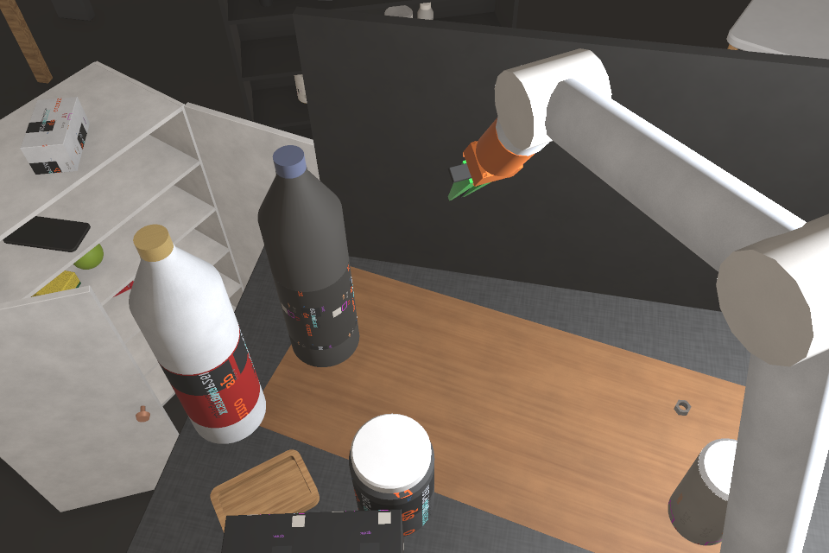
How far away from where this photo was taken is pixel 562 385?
873mm

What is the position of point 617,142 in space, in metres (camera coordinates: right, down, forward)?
(0.145, -0.095, 0.507)

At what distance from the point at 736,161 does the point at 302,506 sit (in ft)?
2.605

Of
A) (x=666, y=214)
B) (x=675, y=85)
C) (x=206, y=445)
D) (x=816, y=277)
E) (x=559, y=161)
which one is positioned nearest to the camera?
(x=816, y=277)

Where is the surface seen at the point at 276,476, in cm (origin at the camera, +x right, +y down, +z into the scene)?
(-15.5, 22.5, 80.3)

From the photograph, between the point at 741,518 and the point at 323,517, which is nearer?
the point at 741,518

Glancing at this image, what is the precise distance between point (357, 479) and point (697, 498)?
331mm

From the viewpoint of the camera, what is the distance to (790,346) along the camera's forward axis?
38.0 centimetres

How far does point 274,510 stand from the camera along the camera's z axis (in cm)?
77.9

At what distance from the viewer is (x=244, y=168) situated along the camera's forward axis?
4.994 ft

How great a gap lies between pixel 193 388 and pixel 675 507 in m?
0.515

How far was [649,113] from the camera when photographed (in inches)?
40.79

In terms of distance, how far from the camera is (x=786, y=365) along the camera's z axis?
38.8 cm

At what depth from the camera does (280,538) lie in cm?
67.0

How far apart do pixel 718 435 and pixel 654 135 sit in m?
0.473

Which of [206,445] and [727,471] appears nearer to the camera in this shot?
[727,471]

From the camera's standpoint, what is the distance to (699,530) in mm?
723
